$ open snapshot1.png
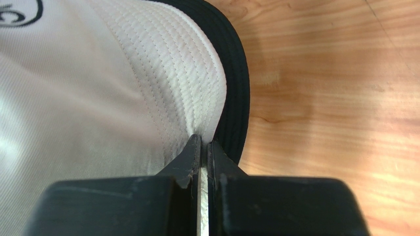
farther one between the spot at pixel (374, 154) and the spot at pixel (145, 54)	the spot at pixel (374, 154)
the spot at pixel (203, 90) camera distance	14.4 cm
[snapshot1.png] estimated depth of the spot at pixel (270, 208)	3.1 cm
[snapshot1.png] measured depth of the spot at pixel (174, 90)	14.9 cm
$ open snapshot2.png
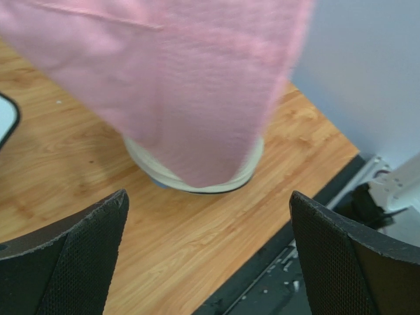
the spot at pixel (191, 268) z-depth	48.5 cm
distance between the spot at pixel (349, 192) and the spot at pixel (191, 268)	46.2 cm
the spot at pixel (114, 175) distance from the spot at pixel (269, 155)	36.4 cm
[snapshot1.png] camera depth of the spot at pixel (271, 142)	22.9 cm
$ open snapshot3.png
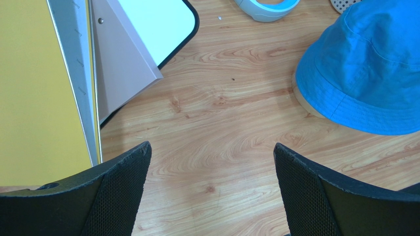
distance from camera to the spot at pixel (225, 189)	39.1 cm
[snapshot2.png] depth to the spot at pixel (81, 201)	48.2 cm
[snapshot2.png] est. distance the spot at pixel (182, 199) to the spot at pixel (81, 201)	17.8 cm
